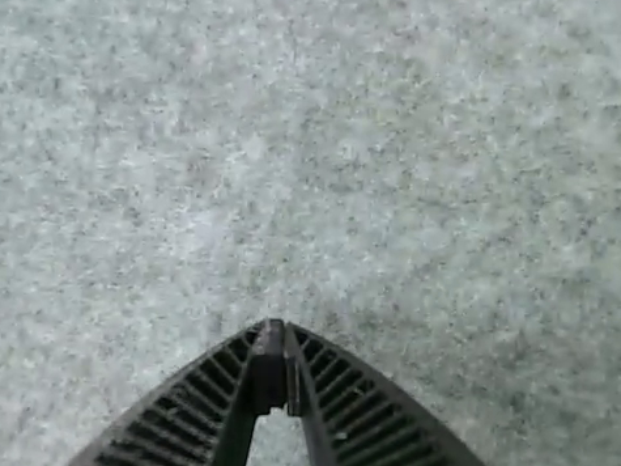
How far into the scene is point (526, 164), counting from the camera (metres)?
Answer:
0.133 m
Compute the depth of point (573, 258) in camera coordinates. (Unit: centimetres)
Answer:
13.0 cm
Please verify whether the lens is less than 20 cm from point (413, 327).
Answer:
yes
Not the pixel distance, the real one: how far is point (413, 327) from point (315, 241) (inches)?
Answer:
1.2 in
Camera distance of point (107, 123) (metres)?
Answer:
0.150 m
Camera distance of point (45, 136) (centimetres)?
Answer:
15.2 cm
